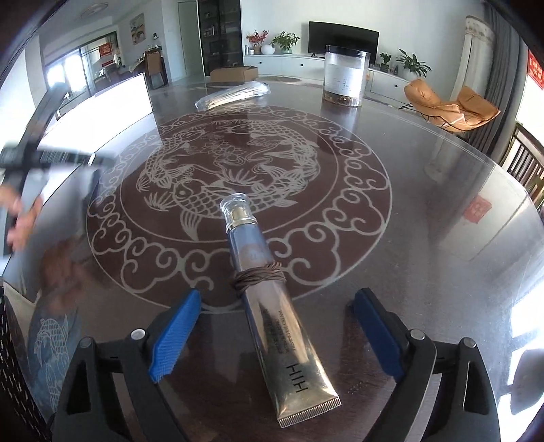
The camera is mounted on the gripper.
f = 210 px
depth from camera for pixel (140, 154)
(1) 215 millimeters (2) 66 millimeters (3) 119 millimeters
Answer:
1
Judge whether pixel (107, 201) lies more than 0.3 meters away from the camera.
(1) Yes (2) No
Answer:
2
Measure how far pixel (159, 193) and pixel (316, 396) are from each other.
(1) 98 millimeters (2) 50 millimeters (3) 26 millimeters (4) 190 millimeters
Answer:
4
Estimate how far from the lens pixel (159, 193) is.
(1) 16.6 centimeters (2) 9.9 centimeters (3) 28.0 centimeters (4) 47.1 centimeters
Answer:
1
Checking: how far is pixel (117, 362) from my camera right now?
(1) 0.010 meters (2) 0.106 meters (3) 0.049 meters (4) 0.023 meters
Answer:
3
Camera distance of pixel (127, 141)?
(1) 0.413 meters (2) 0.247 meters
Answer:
2
